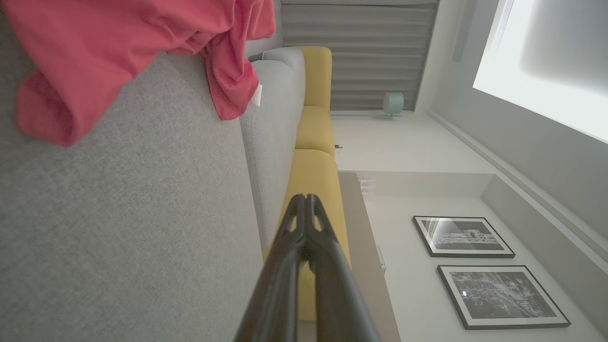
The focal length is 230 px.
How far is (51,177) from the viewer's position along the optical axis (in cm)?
10.7

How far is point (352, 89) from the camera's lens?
12.158ft

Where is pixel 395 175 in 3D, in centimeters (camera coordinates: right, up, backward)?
(86.6, 5.1, -218.5)

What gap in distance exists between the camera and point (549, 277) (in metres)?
1.540

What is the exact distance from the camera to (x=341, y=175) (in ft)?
7.003

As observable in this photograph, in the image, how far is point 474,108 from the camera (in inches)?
109.29

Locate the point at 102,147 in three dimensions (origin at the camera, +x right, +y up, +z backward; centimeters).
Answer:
(-12.0, 2.0, -13.4)

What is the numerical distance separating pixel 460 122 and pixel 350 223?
2493 mm

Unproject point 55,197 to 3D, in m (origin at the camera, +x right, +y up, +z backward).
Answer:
(-0.124, -0.009, -0.110)

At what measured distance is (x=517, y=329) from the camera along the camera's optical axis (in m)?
1.253

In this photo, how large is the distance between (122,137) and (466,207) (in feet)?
8.665

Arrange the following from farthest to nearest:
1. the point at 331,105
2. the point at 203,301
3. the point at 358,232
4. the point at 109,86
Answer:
the point at 331,105 > the point at 358,232 > the point at 203,301 > the point at 109,86

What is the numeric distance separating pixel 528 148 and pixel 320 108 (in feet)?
6.916

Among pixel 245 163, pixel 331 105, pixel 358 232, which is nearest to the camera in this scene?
pixel 245 163

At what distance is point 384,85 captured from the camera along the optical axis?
364.8 cm

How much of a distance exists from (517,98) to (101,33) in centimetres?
298.5

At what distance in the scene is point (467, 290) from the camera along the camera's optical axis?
4.724 ft

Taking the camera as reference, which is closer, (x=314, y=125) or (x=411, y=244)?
(x=411, y=244)

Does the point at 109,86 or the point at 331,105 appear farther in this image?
the point at 331,105

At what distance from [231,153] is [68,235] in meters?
0.235

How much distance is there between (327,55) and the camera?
271.5 centimetres

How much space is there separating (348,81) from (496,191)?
8.215 feet
